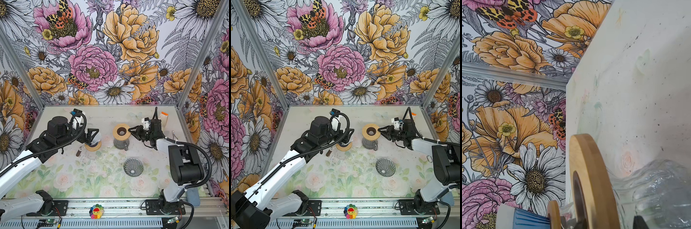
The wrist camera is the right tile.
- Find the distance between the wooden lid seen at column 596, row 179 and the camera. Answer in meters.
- 0.083 metres
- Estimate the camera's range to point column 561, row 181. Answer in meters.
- 0.804 metres
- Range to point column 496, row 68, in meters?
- 0.808 metres
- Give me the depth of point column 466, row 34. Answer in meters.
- 0.614 metres
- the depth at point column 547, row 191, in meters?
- 0.782 metres
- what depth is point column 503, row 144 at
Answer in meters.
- 0.782 metres
